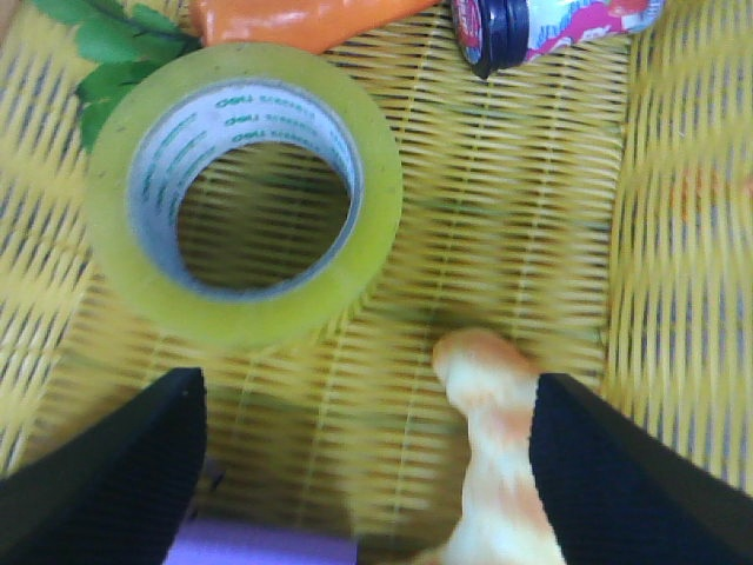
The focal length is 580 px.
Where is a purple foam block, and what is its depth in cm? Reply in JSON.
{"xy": [205, 542], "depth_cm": 17.2}
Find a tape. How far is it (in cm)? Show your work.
Location: (220, 99)
Opposite edges: (86, 194), (401, 194)
Apparent size = 401 - 86 = 315 px
Real size ≈ 11.0 cm
Distance = focal length · real size / apparent size = 580 · 11.0 / 315 = 20.3 cm
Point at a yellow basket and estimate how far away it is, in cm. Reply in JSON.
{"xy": [579, 218], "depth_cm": 25.6}
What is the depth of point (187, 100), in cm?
21.4
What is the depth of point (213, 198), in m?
0.253
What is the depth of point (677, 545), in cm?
6.8
